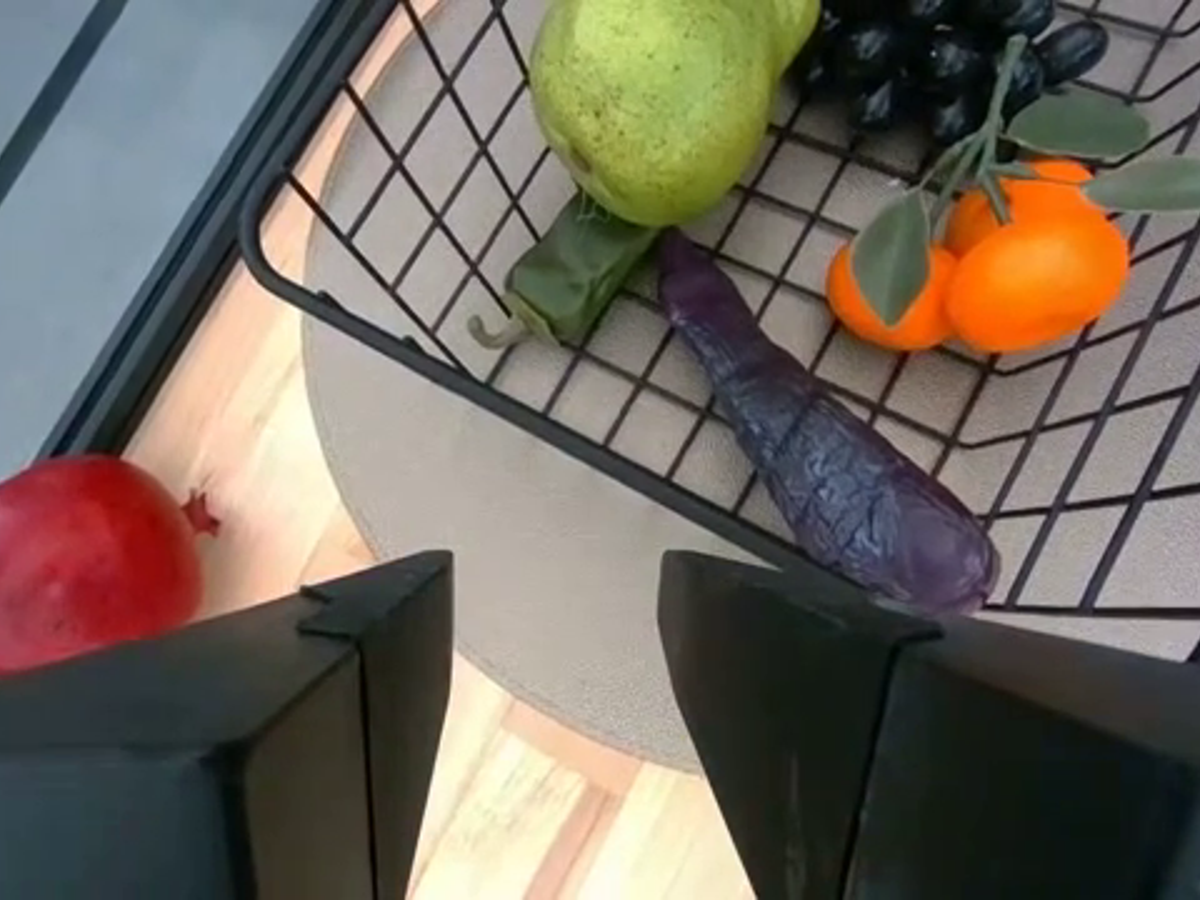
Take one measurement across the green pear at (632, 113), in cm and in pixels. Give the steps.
Real size ≈ 7.1 cm
Edge pixels: (536, 113), (766, 113)
Apparent size = 766 - 536 = 230 px
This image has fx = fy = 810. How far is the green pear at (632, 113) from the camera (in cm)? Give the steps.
Distance = focal length · real size / apparent size = 810 · 7.1 / 230 = 25.0 cm
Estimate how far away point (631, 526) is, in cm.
29.2
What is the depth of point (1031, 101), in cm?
27.1
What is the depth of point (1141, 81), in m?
0.302
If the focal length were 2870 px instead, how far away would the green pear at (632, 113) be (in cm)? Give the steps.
Distance = focal length · real size / apparent size = 2870 · 7.1 / 230 = 88.6 cm
